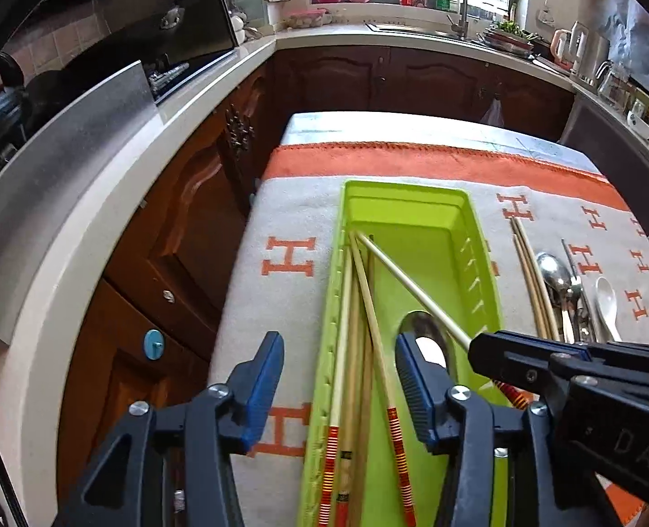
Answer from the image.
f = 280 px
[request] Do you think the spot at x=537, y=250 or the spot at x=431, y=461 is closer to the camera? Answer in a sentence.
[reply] The spot at x=431, y=461 is nearer.
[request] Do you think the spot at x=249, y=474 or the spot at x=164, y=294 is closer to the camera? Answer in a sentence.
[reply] The spot at x=249, y=474 is nearer.
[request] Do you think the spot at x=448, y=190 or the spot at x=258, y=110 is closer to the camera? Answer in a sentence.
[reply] The spot at x=448, y=190 is nearer.
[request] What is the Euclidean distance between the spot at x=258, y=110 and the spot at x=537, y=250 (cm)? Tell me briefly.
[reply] Roughly 67.5cm in a straight line.
